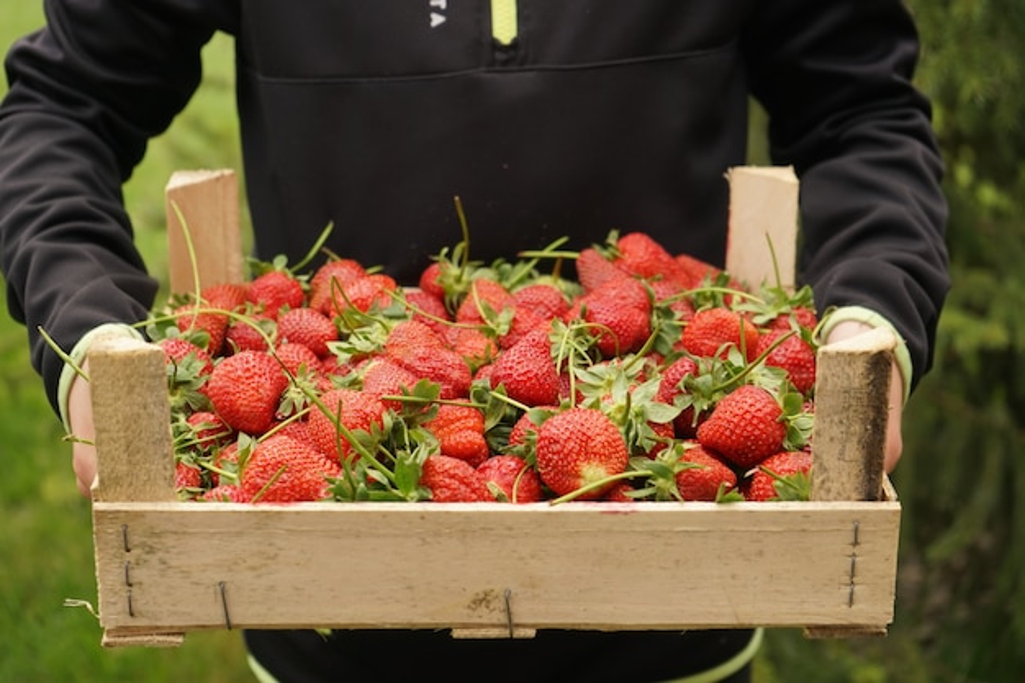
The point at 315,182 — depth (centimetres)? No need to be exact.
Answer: About 143 cm.
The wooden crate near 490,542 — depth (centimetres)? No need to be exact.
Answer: About 107 cm.
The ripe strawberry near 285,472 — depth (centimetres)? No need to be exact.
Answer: About 110 cm.
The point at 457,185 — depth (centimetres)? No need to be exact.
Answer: About 141 cm.
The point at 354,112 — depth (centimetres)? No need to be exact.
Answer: About 141 cm.
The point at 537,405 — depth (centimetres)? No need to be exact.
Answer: About 116 cm.
